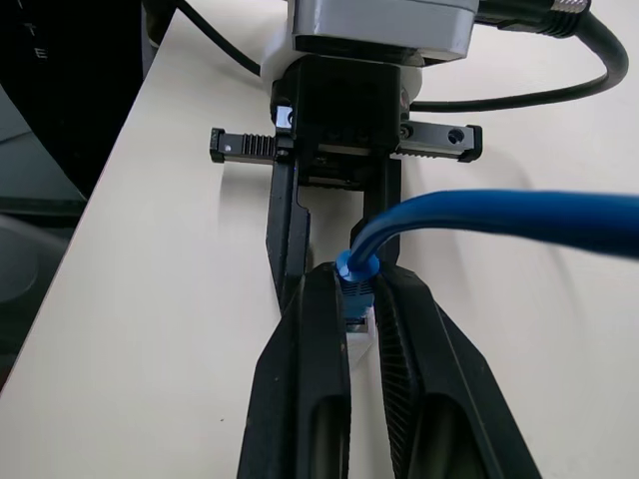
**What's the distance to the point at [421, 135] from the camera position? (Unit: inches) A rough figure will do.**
5 inches

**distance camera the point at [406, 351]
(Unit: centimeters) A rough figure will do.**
7 centimeters

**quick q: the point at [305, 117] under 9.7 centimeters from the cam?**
No

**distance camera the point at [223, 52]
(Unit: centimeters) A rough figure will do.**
21 centimeters

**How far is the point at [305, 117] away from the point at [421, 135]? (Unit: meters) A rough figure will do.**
0.04 meters

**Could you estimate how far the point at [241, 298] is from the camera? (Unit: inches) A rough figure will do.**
6 inches

